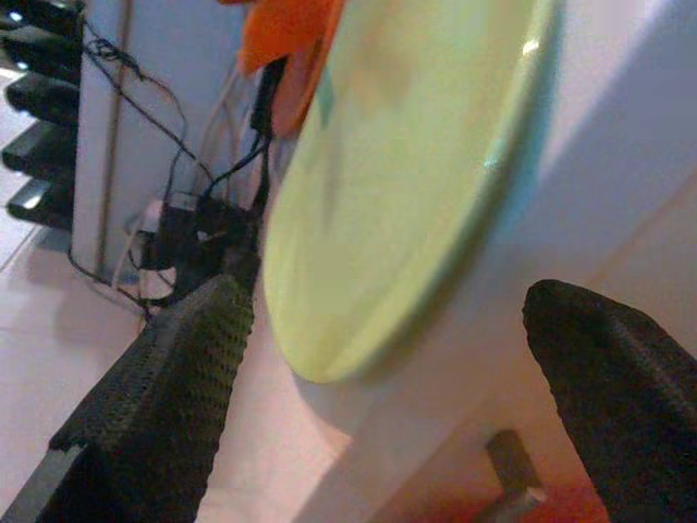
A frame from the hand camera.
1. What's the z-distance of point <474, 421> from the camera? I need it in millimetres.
155 mm.
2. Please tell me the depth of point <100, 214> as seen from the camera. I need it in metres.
0.654 m.
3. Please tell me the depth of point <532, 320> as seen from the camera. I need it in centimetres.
9.7 cm.
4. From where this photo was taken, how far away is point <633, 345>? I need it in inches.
2.7 in.
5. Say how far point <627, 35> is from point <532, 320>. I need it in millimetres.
62 mm.
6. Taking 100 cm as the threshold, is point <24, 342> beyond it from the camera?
No.
